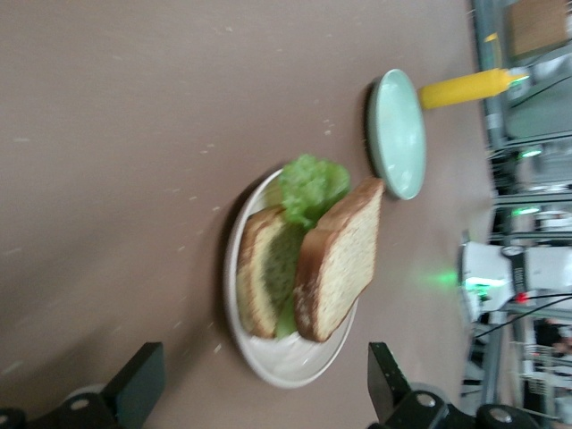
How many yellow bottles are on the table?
One yellow bottle
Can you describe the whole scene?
A brown tabletop with small pale specks holds a white plate with bread and green lettuce, a pale green dish and a yellow squeeze bottle. Two dark gripper fingers show at the bottom edge. Blurry equipment and metal framing are visible in the background on the right.
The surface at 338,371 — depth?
The range from the camera to the surface at 338,371 is 41.7 cm.
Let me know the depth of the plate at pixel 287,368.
The estimated depth of the plate at pixel 287,368 from the camera is 32.2 cm.
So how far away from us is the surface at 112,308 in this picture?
The range from the camera to the surface at 112,308 is 21.3 cm.
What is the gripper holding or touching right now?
The gripper is not holding or touching anything.
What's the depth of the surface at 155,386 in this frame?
The camera is separated from the surface at 155,386 by 14.1 cm.
